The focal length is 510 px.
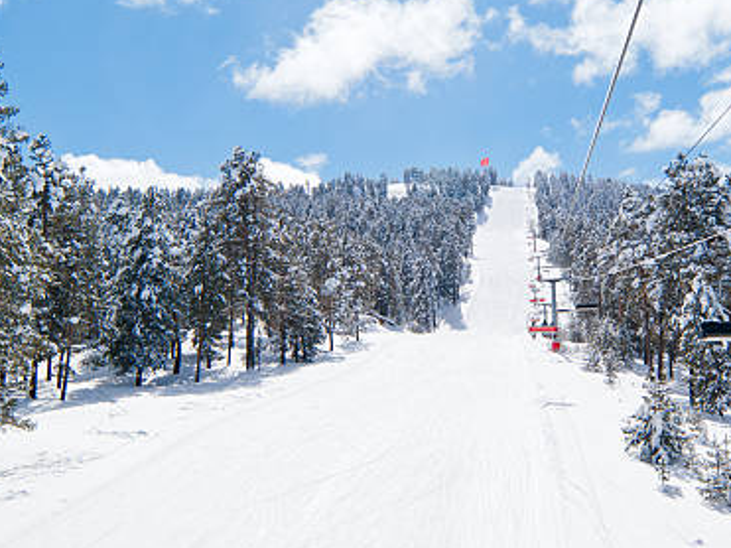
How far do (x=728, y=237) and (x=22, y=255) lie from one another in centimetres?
2998

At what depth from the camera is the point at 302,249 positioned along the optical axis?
173ft

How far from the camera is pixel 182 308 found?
131ft

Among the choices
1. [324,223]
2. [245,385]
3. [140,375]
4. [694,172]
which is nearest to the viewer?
[694,172]

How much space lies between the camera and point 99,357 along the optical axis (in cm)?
3851

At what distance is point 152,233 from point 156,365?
8644 millimetres

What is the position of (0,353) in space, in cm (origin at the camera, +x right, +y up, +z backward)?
(-1093, -237, -1793)

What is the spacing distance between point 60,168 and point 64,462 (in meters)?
21.6

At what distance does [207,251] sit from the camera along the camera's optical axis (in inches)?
1510

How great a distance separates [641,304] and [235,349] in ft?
119

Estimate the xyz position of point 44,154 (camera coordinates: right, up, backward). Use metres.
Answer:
(-18.09, 7.02, -32.70)

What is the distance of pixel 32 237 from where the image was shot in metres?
20.1

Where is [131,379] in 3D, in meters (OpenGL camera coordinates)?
(-15.82, -7.19, -39.19)

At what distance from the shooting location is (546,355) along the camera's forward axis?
40558 millimetres

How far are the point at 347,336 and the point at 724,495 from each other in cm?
5159

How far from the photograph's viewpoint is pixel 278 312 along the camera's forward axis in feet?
127

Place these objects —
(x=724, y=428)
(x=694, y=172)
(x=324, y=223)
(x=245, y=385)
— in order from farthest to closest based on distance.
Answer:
(x=324, y=223) > (x=245, y=385) > (x=694, y=172) > (x=724, y=428)

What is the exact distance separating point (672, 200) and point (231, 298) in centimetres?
2871

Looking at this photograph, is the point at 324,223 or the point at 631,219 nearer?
the point at 631,219

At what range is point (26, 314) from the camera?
20.5m

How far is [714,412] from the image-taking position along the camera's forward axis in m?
23.9

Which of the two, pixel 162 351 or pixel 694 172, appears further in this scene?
pixel 162 351

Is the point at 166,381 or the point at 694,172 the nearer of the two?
the point at 694,172
